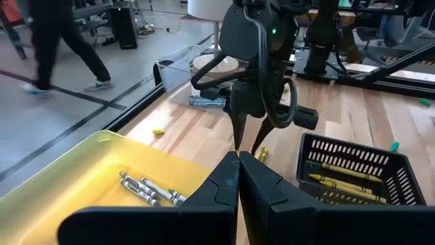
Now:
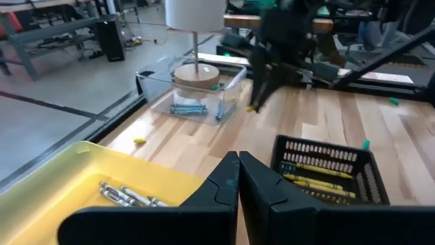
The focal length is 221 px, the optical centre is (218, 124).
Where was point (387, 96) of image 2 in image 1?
[417, 96]
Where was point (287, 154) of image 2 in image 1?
[313, 153]
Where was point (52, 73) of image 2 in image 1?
[66, 58]
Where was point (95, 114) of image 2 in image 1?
[108, 101]
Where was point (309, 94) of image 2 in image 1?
[332, 91]
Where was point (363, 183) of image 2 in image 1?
[395, 188]
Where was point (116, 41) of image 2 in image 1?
[129, 29]
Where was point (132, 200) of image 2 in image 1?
[153, 193]
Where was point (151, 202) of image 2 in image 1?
[172, 196]
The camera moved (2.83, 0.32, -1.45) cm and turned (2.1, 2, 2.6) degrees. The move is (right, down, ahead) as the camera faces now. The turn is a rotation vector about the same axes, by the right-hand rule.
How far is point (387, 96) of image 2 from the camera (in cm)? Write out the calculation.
Same point in image 1: (417, 96)
Lens distortion: small
Corrected for the turn = (417, 96) rotated by (-2.1, -2, -2.6) degrees = (401, 96)
Shift in x = 401 - 387 = 14 px
Pixels from centre = 401 - 218 = 183 px
Depth = (focal length * move right - pixels from centre * move ahead) / shift = (221 * 2.83 - 183 * (-1.45)) / 14 = (625.43 - (-265.35)) / 14 = 890.78 / 14 = 63.6 cm
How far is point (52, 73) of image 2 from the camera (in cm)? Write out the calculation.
Same point in image 1: (66, 58)
Lens distortion: small
Corrected for the turn = (66, 58) rotated by (-2.1, -2, -2.6) degrees = (53, 72)
Shift in x = 53 - 52 = 1 px, too small to triangulate
Depth by eye: about 310.1 cm
